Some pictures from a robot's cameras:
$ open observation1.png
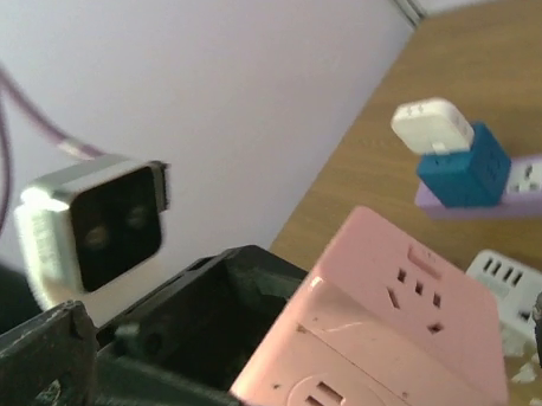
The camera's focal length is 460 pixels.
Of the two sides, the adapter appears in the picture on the right.
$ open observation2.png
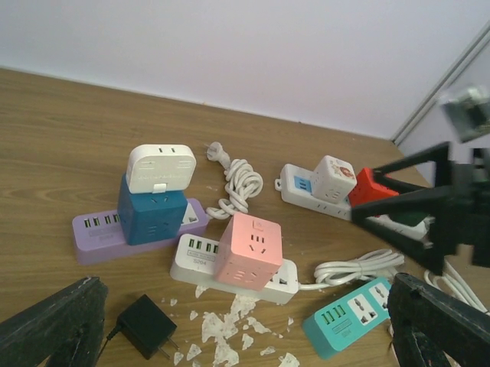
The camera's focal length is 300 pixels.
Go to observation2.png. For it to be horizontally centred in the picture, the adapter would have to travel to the right.
